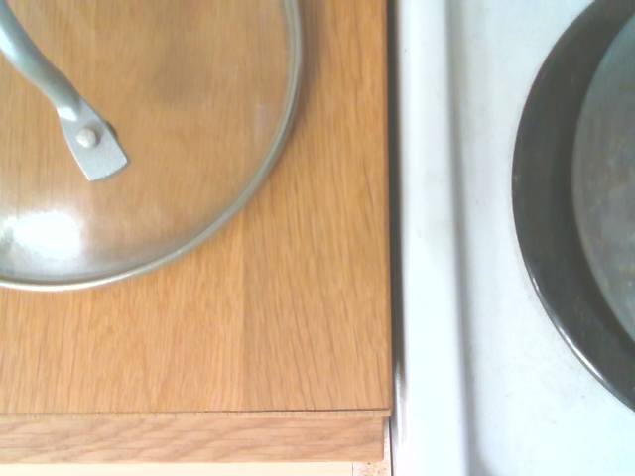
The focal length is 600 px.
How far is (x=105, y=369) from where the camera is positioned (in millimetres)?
202

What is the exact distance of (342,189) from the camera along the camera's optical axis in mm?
206

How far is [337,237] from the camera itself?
0.20 metres

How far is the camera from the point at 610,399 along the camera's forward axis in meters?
0.21

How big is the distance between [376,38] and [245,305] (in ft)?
0.34

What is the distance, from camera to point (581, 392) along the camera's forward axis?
20.9 centimetres

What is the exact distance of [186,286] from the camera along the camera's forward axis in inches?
8.01

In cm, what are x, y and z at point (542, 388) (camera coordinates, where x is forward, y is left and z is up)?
(21.0, -7.7, -5.4)

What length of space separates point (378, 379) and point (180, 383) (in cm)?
6.6

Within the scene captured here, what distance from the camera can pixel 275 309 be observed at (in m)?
0.20

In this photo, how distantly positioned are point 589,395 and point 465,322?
49mm

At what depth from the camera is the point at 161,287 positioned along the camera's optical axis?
0.20 m

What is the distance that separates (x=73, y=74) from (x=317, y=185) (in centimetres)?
9.4

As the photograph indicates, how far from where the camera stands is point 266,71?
211 mm

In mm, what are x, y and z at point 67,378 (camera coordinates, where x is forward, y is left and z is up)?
(202, 83, -49)

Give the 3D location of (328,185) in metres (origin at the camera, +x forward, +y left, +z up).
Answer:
(0.206, -0.003, 0.016)

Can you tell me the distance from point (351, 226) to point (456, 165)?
4.5 centimetres
